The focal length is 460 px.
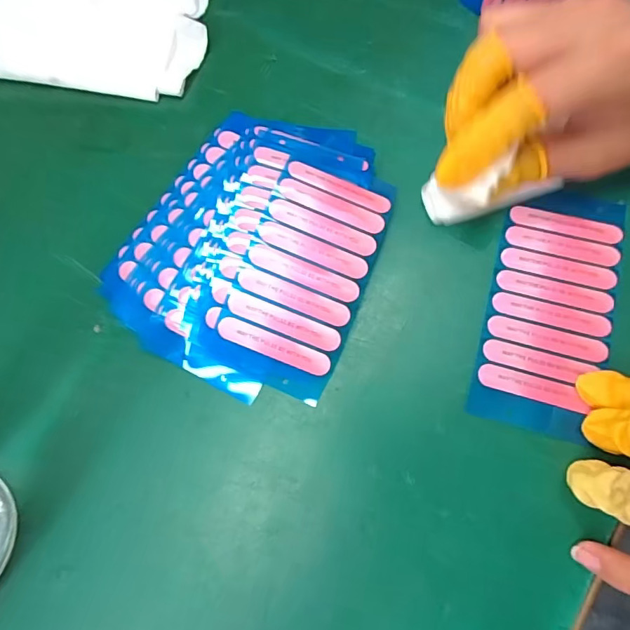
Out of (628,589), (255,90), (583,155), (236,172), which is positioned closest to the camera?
(628,589)

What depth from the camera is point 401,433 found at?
20.2cm

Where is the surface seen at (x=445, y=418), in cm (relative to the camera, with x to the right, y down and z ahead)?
(5.7, 4.5, 20.2)

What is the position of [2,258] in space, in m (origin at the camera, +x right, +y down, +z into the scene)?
(-0.159, -0.029, 0.234)

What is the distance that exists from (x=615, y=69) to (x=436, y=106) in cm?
9.6

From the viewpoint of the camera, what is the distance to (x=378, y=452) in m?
0.20

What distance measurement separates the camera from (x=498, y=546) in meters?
0.18

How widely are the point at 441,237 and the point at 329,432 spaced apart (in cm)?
10.9

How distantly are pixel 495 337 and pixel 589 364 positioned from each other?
0.04 m

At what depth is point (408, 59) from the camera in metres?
0.26

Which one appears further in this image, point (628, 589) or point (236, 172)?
point (236, 172)

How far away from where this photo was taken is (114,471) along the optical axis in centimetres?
20.4

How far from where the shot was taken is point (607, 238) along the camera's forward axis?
0.724 feet

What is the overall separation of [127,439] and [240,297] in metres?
0.08

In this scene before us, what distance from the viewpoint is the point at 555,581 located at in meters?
0.18

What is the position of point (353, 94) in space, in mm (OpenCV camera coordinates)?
(22, -124, 260)

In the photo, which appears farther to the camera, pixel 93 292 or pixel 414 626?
pixel 93 292

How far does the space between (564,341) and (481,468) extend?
0.07 m

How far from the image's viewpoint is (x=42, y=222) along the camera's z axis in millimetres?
241

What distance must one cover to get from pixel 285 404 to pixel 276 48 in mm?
206

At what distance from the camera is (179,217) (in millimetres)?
228

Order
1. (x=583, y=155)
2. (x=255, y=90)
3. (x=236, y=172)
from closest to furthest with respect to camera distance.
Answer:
(x=583, y=155)
(x=236, y=172)
(x=255, y=90)

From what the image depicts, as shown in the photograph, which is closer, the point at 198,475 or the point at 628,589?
the point at 628,589
